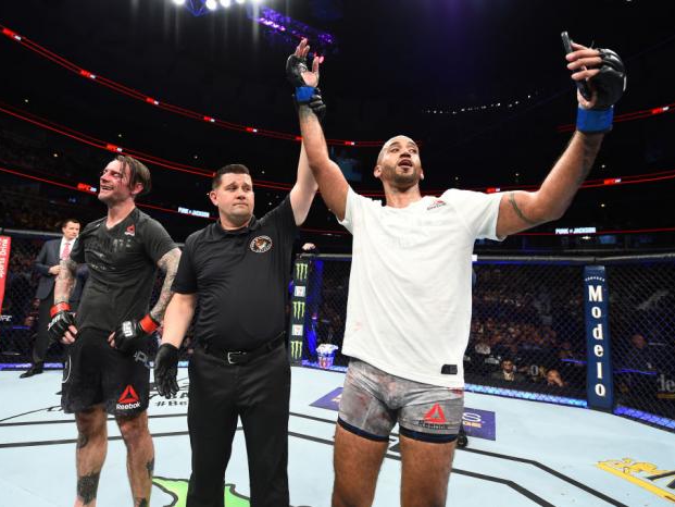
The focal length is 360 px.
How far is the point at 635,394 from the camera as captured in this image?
4.44 meters

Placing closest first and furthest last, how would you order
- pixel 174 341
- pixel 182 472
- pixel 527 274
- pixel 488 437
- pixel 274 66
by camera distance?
pixel 174 341
pixel 182 472
pixel 488 437
pixel 527 274
pixel 274 66

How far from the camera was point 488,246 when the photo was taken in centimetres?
1498

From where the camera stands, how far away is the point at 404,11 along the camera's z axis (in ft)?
33.9

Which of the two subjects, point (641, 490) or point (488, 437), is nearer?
point (641, 490)

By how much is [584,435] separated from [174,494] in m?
3.37

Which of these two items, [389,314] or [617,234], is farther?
[617,234]

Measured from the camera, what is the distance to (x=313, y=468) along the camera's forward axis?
234 centimetres

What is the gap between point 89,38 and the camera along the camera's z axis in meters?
12.4

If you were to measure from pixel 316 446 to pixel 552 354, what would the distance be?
219 inches

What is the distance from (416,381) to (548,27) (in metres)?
12.7

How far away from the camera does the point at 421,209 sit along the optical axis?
1384mm

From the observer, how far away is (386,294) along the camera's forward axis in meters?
1.31

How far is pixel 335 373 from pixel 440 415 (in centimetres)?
426

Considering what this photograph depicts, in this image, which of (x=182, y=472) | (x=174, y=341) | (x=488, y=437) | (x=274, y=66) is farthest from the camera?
(x=274, y=66)

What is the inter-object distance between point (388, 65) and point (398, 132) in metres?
3.50

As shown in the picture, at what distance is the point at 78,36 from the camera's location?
39.8ft

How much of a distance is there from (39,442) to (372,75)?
15601 millimetres

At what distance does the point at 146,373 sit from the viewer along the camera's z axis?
1.74m

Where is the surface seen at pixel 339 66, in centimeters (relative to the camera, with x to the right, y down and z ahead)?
(7, -750, 1436)

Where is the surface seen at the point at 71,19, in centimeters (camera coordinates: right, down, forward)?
(-901, -791, 1170)

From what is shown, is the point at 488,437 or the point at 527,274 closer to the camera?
the point at 488,437

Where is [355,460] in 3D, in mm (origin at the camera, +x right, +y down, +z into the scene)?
(62, 716, 1234)
